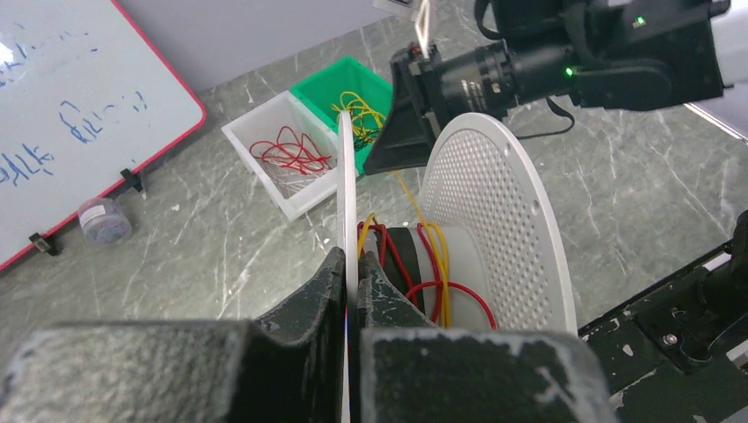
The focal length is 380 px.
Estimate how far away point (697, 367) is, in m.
0.381
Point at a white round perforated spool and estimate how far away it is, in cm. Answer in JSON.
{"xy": [484, 196], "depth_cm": 17.3}
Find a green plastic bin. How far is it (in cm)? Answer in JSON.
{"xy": [347, 75], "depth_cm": 64.0}
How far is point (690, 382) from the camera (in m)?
0.383
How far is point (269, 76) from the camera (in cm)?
76.1
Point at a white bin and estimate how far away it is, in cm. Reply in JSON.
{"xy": [297, 189], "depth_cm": 57.1}
